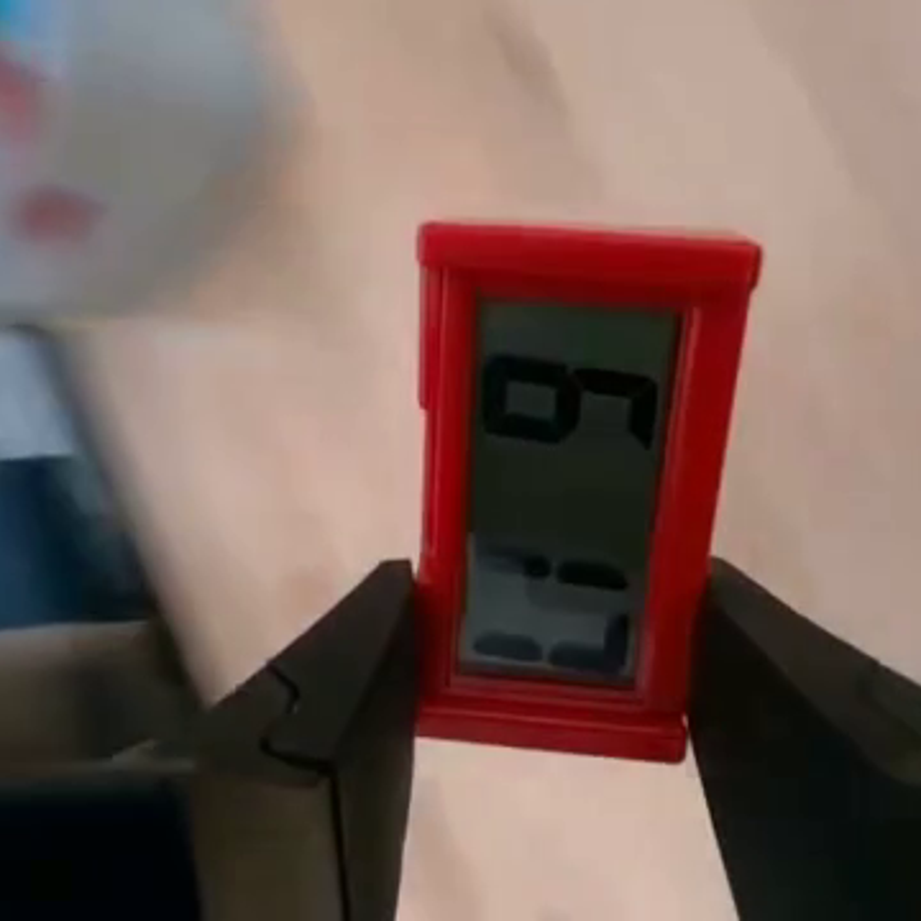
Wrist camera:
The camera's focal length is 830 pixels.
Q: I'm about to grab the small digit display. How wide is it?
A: 19 mm
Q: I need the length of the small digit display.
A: 40 mm
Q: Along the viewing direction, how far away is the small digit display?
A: 82 mm
